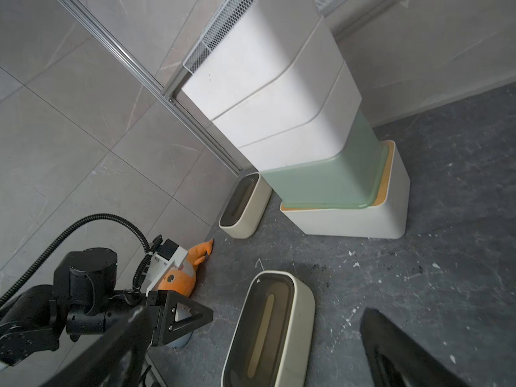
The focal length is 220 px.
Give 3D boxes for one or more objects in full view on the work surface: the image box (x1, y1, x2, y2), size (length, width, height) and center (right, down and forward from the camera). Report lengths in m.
1. white storage box: [281, 141, 410, 239]; [0.217, 0.091, 0.098]; [0.170, 0.039, 0.389] m

